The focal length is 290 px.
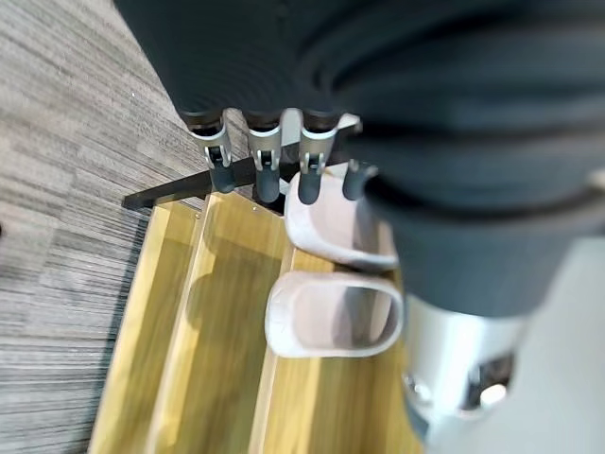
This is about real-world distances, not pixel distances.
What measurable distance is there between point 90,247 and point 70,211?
0.069 metres

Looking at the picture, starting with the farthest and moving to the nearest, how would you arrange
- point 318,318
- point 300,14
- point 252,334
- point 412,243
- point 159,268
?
point 159,268 > point 252,334 > point 318,318 > point 412,243 > point 300,14

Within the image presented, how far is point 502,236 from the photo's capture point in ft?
0.206

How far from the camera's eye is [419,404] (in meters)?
0.125

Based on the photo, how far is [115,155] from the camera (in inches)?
22.12

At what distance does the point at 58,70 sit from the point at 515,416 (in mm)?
840

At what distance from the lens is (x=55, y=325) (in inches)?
19.62

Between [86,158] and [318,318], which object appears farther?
[86,158]

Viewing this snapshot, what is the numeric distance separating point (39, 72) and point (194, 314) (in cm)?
48.4

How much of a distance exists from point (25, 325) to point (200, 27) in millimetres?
623

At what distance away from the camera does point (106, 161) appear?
552 mm

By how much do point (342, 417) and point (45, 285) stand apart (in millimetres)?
517

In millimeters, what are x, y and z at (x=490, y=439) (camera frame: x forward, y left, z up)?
(337, -210, -224)

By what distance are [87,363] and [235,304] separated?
0.328 metres

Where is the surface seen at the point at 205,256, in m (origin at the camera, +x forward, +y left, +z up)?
(0.406, 0.142, -0.016)

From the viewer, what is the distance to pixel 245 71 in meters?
0.067

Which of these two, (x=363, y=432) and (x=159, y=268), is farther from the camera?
(x=159, y=268)

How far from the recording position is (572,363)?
0.312 m

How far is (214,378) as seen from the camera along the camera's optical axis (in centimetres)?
41.9

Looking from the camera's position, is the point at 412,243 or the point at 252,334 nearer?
the point at 412,243

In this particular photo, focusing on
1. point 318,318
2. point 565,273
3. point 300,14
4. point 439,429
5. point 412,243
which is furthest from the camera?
point 565,273

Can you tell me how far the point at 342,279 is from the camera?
30.4 cm

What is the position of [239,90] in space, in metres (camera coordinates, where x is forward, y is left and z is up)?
(0.074, 0.017, 0.039)
